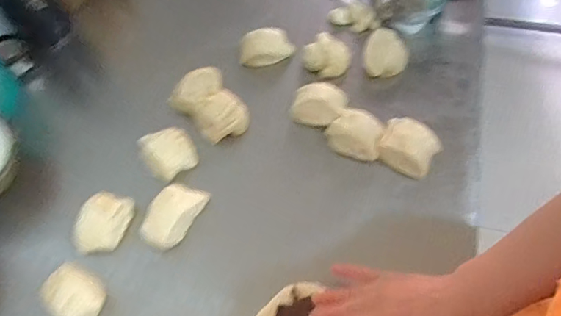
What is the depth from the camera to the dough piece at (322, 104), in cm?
62.8
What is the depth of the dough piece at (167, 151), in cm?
60.0
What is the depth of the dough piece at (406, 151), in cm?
58.9
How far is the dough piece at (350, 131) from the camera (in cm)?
59.8
